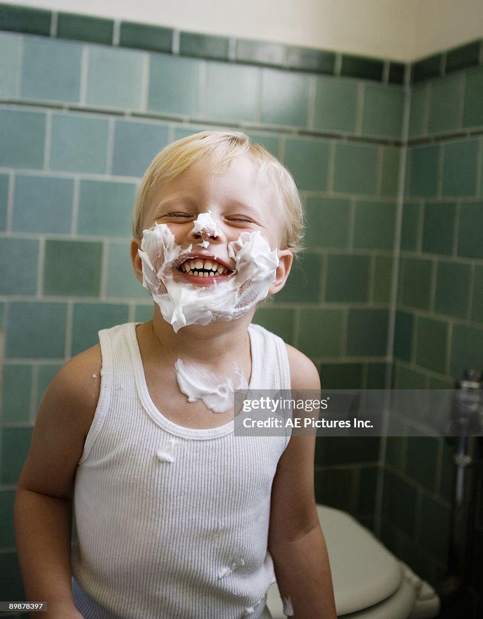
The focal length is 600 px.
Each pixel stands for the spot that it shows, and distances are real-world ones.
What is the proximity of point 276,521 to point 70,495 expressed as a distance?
302 millimetres

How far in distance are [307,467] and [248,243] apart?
357mm

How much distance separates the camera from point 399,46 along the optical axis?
1449 millimetres

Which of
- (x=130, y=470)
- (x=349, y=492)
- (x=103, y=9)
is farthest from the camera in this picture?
(x=349, y=492)

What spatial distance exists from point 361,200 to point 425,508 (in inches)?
29.5

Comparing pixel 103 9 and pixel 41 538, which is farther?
pixel 103 9

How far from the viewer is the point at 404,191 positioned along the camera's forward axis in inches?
59.0

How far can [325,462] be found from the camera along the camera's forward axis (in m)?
1.50

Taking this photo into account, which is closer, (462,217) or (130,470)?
(130,470)

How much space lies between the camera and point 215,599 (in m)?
0.80

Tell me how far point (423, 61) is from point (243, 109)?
0.45 m

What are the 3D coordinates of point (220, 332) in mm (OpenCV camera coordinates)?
(-29, 32, 830)

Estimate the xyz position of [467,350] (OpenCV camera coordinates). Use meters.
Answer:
(0.48, 0.09, 1.28)

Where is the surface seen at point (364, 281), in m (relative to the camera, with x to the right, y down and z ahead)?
(0.31, -0.07, 1.50)

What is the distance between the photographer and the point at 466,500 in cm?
121

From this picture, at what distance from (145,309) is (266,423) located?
0.57 meters

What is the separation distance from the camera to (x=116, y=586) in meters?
0.78

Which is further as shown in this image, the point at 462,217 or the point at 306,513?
the point at 462,217

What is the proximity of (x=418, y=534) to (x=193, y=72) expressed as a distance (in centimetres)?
119

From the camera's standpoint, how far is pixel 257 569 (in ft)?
2.78

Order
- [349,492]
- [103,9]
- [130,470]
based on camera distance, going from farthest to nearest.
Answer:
[349,492]
[103,9]
[130,470]

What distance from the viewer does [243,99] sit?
1.35 metres

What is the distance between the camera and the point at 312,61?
4.55ft
